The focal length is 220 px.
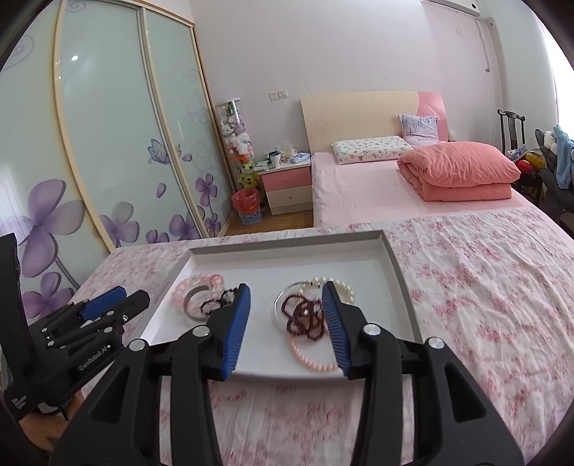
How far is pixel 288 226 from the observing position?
189.1cm

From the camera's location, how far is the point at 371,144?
5.395ft

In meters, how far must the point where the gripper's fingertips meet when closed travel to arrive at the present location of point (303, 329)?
0.112

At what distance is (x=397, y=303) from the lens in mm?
220

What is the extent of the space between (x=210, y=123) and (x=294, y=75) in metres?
0.938

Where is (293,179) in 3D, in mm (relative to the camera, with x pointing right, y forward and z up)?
(62, 1896, 468)

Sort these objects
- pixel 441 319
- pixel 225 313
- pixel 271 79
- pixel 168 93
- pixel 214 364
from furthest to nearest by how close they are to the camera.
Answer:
pixel 271 79
pixel 168 93
pixel 441 319
pixel 225 313
pixel 214 364

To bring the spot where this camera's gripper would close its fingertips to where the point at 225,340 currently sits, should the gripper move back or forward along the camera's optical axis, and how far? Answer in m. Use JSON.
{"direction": "back", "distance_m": 0.053}

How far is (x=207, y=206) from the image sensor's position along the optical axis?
5.867ft

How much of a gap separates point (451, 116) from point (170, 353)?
270.6 centimetres

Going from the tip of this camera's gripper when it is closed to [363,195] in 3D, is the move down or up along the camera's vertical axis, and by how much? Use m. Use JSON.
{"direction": "up", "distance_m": 0.236}

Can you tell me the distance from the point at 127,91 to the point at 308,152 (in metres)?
1.689

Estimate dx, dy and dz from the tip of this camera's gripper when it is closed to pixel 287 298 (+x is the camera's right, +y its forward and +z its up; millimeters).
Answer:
(1, 137, -45)

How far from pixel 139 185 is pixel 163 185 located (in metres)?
0.223

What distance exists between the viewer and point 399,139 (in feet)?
5.392

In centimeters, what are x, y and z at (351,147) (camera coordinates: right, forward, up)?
(52.7, 164.7, 68.7)

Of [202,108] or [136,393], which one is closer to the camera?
[136,393]

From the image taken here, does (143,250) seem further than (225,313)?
Yes

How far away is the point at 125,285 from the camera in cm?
36.4

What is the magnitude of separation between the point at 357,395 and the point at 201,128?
2090 millimetres

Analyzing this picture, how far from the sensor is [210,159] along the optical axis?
6.193 ft

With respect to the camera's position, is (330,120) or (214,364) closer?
(214,364)

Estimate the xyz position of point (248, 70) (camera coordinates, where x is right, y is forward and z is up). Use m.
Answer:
(-0.365, 1.701, 1.567)

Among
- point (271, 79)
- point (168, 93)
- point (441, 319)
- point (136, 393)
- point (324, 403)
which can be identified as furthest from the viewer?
point (271, 79)

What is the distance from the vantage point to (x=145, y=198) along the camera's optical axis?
1.116m

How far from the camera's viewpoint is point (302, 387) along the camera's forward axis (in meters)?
0.168

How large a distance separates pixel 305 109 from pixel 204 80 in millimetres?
1075
